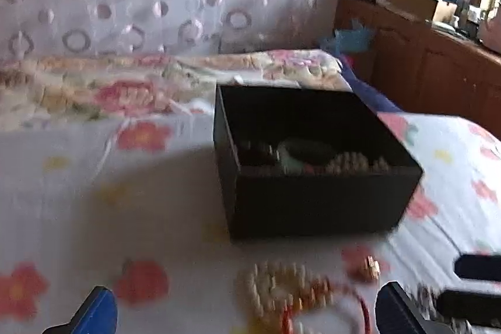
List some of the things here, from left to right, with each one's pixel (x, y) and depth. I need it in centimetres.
1. black box: [265, 201]; 21.1 cm
2. green bangle: [294, 155]; 29.8 cm

